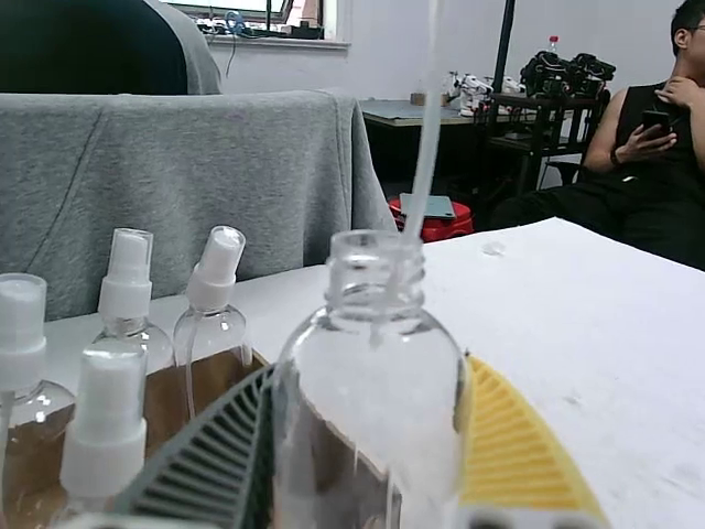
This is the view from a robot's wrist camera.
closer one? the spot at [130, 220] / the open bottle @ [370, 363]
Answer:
The open bottle @ [370, 363]
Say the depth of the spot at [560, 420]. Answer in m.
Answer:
0.405 m
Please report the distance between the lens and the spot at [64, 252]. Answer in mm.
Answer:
473 mm
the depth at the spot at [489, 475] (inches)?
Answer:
3.4 in
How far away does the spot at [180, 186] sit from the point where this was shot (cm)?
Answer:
49.9 cm
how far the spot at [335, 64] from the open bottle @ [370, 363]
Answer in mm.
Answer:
2855 mm
